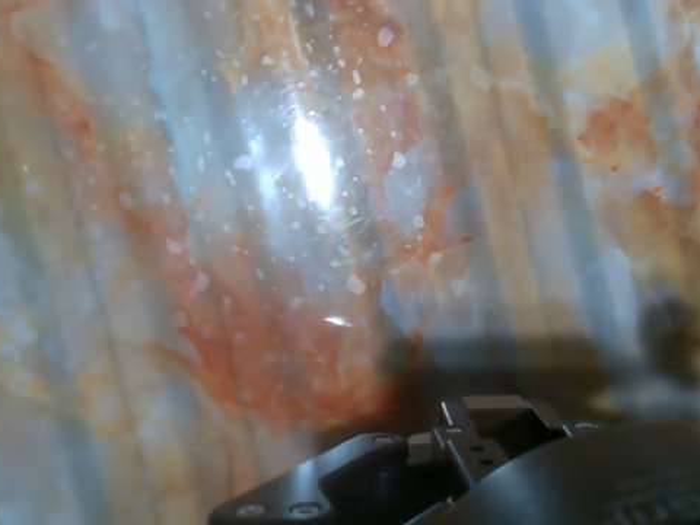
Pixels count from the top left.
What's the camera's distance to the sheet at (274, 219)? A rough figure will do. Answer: 28 centimeters
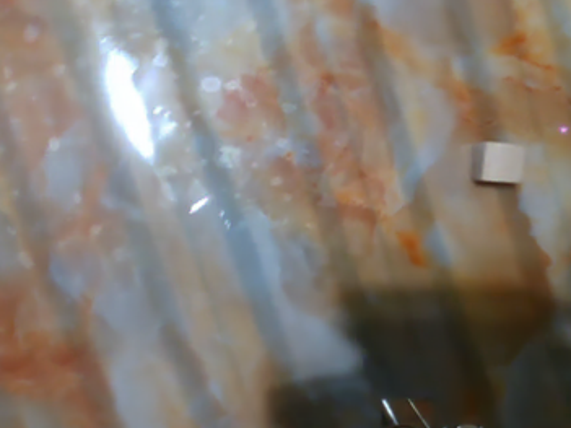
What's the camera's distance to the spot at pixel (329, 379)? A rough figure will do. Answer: 37 centimeters
